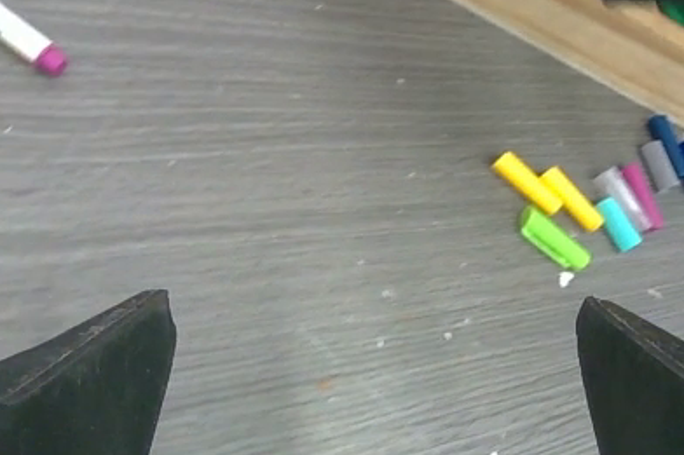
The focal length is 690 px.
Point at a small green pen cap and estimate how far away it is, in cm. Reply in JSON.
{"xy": [541, 232], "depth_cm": 34.1}
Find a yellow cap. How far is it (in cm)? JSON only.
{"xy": [555, 180], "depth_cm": 35.8}
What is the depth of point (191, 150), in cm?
27.7
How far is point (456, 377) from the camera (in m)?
0.297
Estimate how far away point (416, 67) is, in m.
0.354
